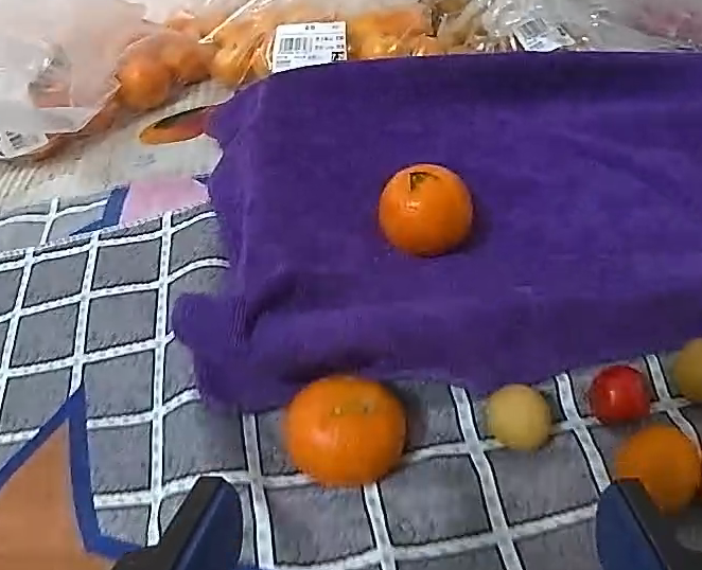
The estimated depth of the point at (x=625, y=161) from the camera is 34.9 centimeters.
